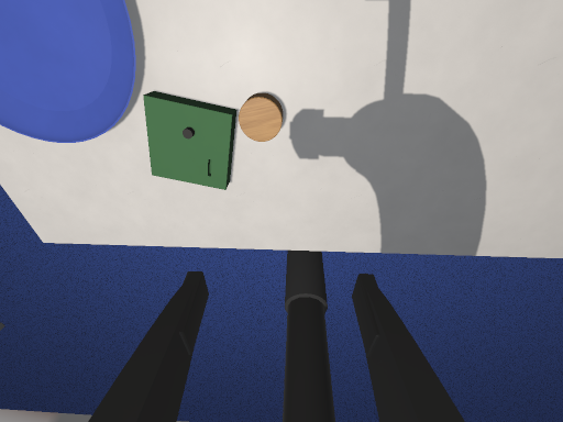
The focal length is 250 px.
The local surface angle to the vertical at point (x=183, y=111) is 90°.
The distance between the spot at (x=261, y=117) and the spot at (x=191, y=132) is 0.09 meters.
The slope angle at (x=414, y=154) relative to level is 0°.
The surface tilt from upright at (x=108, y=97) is 68°.
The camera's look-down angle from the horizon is 55°.
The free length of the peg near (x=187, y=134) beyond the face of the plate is 0.01 meters.
